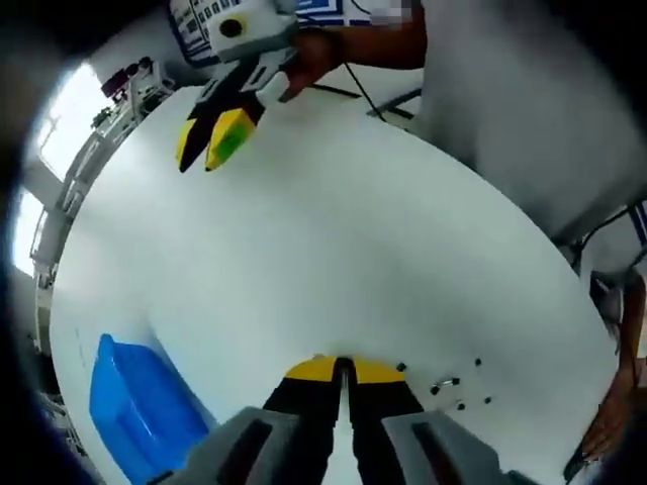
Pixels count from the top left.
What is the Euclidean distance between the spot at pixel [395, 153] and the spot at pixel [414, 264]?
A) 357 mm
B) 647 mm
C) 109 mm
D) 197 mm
C
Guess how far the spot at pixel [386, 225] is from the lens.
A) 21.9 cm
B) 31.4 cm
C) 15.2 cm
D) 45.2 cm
C
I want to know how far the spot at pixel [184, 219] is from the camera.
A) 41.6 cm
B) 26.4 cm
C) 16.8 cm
C
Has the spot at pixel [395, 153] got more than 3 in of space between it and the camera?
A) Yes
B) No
A
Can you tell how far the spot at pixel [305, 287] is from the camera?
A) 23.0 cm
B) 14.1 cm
B
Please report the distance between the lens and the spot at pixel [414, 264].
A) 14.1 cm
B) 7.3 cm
A
